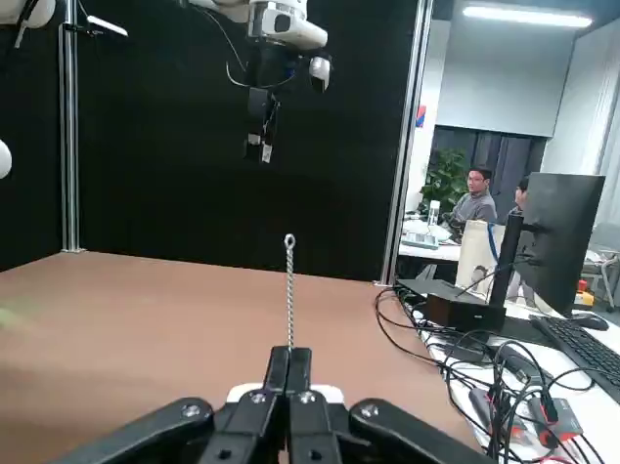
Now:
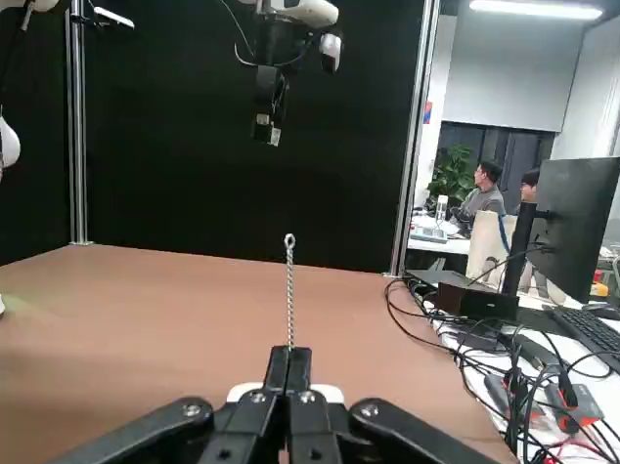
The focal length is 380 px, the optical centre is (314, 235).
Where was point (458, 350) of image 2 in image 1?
[445, 362]
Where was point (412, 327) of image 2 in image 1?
[400, 339]
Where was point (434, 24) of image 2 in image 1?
[425, 38]
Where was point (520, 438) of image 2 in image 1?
[501, 453]
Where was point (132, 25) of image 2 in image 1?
[126, 34]
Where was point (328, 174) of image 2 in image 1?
[320, 183]
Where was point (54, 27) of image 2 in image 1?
[47, 36]
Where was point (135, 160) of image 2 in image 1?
[128, 168]
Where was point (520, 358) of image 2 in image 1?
[505, 371]
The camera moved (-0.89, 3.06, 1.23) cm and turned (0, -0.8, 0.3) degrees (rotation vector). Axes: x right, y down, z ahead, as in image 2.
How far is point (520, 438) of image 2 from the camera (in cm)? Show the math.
Same point in image 1: (501, 453)
Lens distortion: small
With the camera's turn undone = (501, 453) rotated by (0, 0.8, -0.3) degrees = (509, 454)
Shift in y = 454 - 438 = 16 px
Pixels from centre = 454 - 235 = 219 px
Depth = (focal length * move down - pixels from centre * move ahead) / shift = (380 * 3.06 - 219 * 1.23) / 16 = (1162.8 - 269.37) / 16 = 893.43 / 16 = 55.8 cm
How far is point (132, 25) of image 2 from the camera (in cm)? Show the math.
Same point in image 1: (126, 34)
Lens distortion: small
With the camera's turn undone = (126, 34) rotated by (0, 0.8, -0.3) degrees = (132, 36)
Shift in y = 36 - 25 = 11 px
Pixels from centre = 36 - 235 = -199 px
Depth = (focal length * move down - pixels from centre * move ahead) / shift = (380 * 3.06 - (-199) * 1.23) / 11 = (1162.8 - (-244.77)) / 11 = 1407.57 / 11 = 128.0 cm
